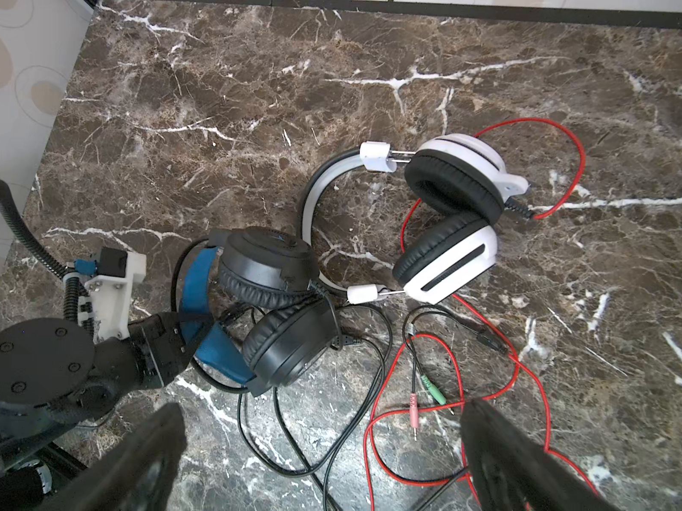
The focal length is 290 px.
Distance of the spot at [30, 475] from the lens (cm)? Answer in a sentence.

The camera is 38.4 centimeters from the spot at [30, 475].

Distance of the spot at [464, 94] from the lens (cm)? Answer in a sentence.

The camera is 36.0 centimeters from the spot at [464, 94].

Distance of the spot at [91, 27] from the lens (cm)? Answer in a sentence.

The camera is 51.1 centimeters from the spot at [91, 27].

